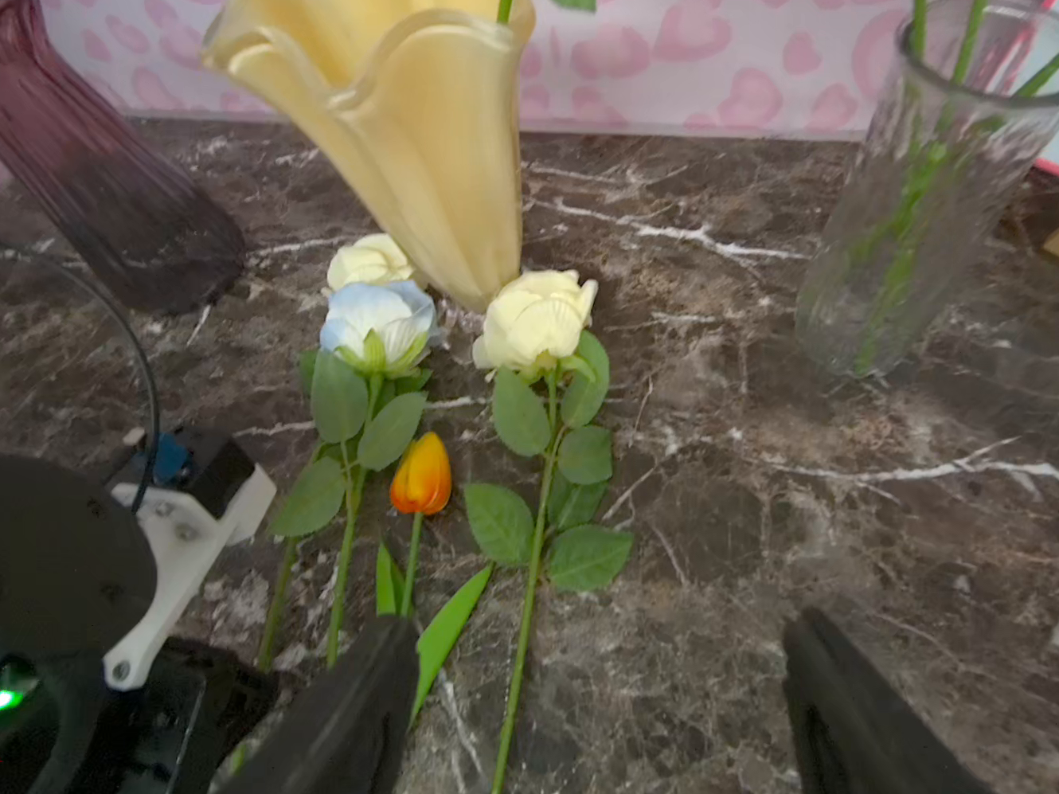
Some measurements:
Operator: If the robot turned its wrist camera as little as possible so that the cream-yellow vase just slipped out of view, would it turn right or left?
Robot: Right.
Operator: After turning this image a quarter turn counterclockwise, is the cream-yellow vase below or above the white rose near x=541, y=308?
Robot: Below.
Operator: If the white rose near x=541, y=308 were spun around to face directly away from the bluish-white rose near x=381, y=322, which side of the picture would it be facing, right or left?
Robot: Right.
